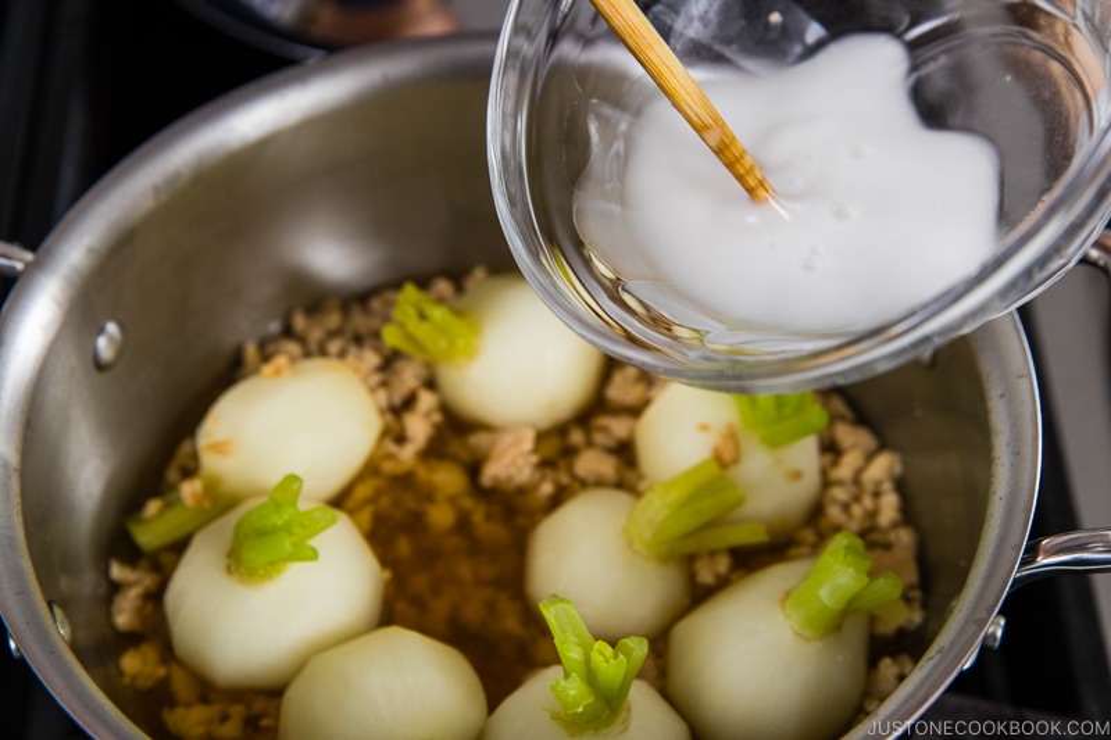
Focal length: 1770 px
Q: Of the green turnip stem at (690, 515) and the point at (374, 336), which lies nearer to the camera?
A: green turnip stem at (690, 515)
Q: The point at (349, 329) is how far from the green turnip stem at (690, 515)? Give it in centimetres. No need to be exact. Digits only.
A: 14
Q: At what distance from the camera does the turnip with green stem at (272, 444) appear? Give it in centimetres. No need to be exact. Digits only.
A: 49
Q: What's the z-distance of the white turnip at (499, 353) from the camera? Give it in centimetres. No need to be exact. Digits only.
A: 50
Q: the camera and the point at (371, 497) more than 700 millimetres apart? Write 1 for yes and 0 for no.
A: 0
